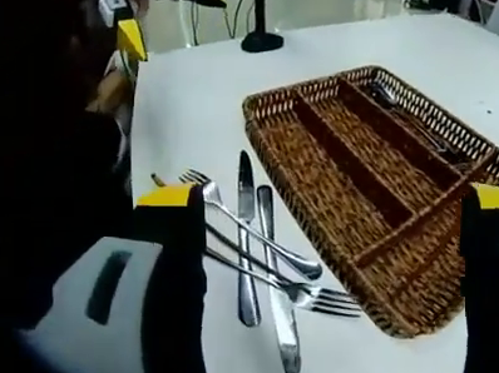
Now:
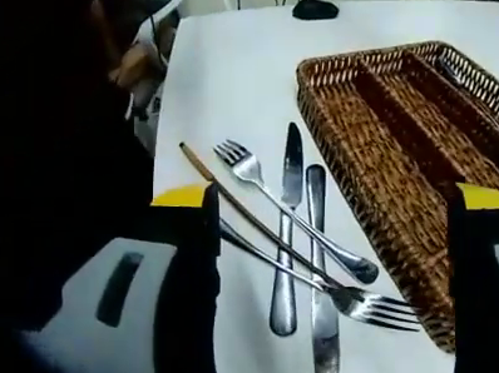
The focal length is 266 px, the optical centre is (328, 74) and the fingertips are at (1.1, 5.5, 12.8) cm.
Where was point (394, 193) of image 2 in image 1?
[331, 204]
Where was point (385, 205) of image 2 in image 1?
[319, 215]
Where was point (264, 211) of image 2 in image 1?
[225, 225]
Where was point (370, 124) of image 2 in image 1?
[309, 147]
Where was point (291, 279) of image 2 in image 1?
[252, 279]
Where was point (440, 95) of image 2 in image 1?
[374, 116]
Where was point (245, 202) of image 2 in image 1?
[209, 219]
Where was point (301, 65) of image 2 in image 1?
[246, 101]
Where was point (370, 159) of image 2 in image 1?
[309, 177]
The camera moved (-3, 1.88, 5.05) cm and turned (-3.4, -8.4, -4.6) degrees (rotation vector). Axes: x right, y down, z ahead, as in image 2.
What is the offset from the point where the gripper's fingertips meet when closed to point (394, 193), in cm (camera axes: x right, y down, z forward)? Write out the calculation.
In image 1: (331, 204)
Lens distortion: too large to triangulate
Depth ≈ 22.6 cm
Right of the camera ≈ 6.1 cm
Down from the camera ≈ 11.2 cm
Offset = (right, down, depth) - fingertips = (6.1, 11.2, 22.6) - (1.1, 5.5, 12.8) = (5.0, 5.7, 9.8) cm
Between the fingers? no
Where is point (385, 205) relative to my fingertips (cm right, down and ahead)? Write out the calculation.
In image 1: (319, 215)
Lens distortion: too large to triangulate
Depth ≈ 16.9 cm
Right of the camera ≈ 4.0 cm
Down from the camera ≈ 9.3 cm
Offset = (right, down, depth) - fingertips = (4.0, 9.3, 16.9) - (1.1, 5.5, 12.8) = (2.9, 3.8, 4.1) cm
Between the fingers? no
